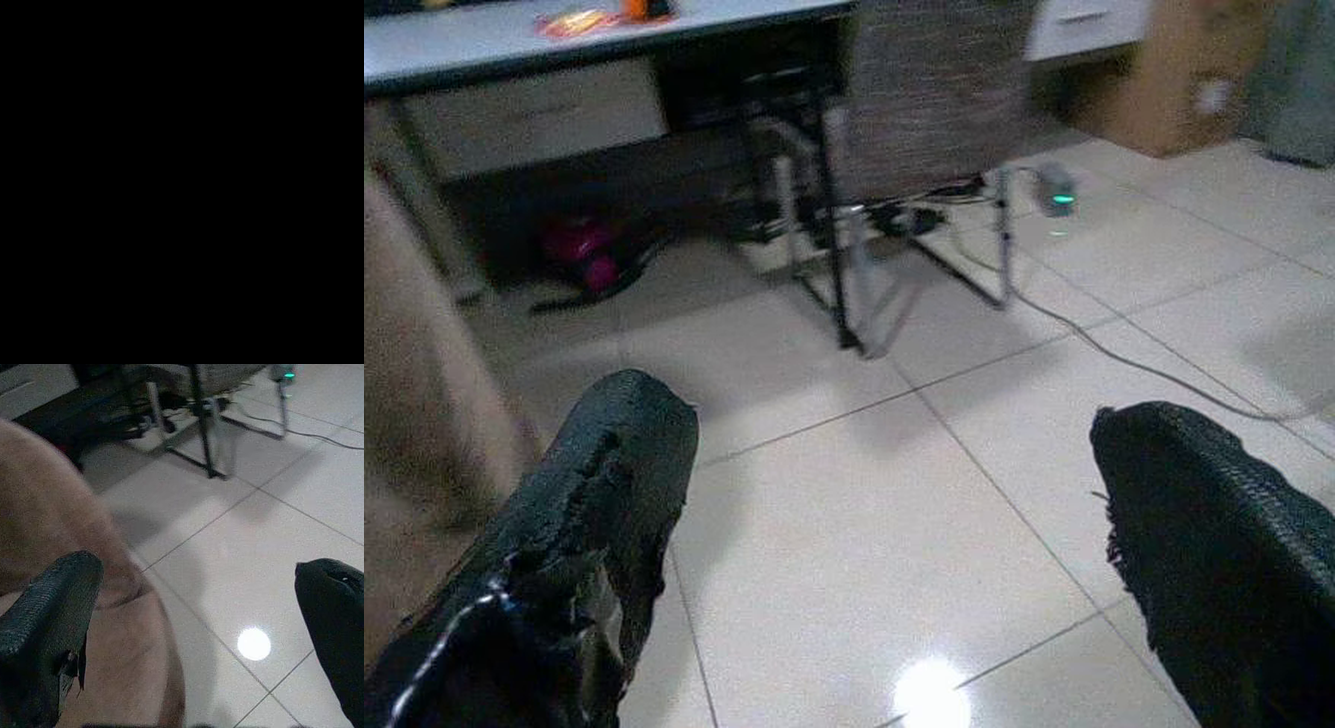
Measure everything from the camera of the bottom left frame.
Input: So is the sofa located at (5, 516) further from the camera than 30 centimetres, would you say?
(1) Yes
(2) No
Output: (1)
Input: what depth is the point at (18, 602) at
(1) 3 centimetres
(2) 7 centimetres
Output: (2)
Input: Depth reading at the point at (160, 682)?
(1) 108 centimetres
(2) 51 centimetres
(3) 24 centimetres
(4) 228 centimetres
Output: (2)
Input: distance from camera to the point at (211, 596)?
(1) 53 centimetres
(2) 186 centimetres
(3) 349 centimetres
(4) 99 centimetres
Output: (4)
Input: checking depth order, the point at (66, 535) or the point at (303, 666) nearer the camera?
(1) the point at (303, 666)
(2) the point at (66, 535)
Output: (2)
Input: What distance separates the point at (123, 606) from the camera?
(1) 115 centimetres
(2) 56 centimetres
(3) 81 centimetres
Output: (2)
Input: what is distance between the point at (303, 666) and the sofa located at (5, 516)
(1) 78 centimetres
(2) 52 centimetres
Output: (1)
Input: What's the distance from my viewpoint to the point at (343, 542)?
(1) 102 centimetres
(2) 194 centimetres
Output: (1)
